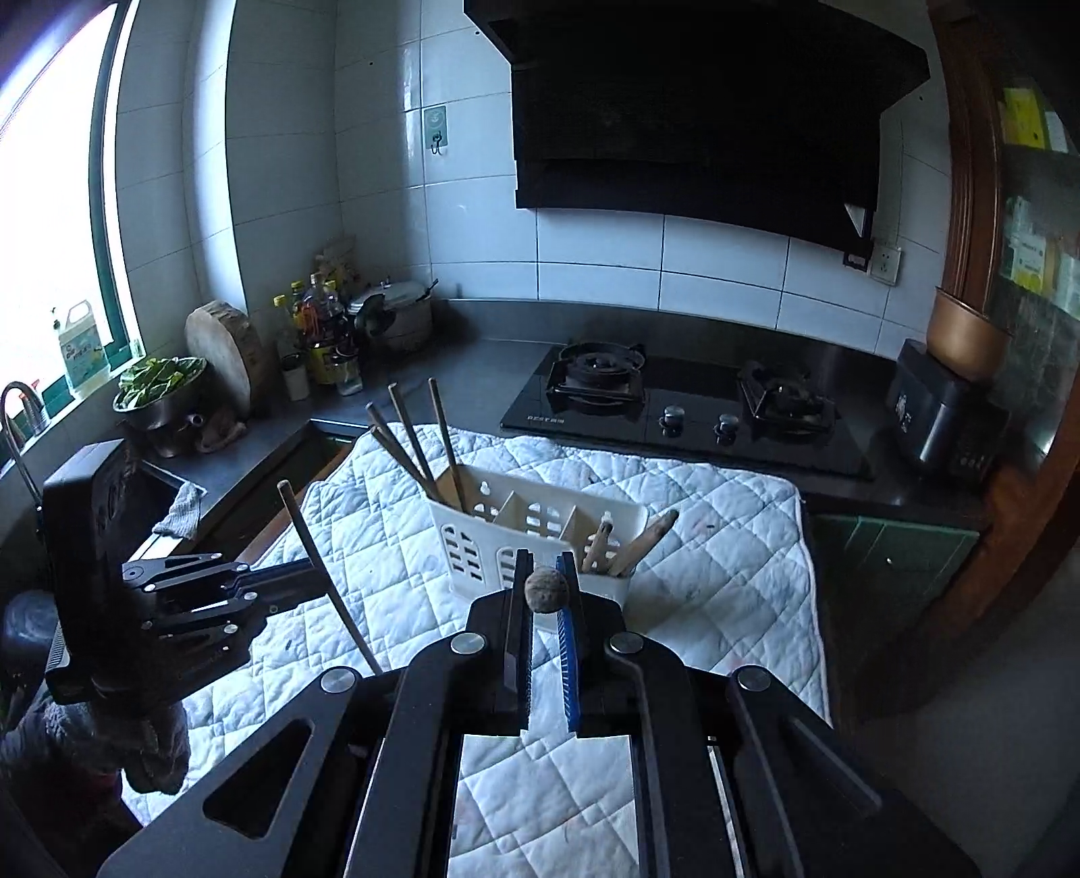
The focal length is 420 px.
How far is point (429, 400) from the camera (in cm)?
87.7
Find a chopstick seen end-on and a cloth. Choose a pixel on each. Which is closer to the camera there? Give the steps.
Chopstick seen end-on: pixel (545, 591), depth ≈ 10.0 cm
Cloth: pixel (709, 540), depth ≈ 50.1 cm
Comparison: 10.0 < 50.1
Closer to the camera: chopstick seen end-on
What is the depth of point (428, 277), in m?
1.139
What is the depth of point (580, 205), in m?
0.860
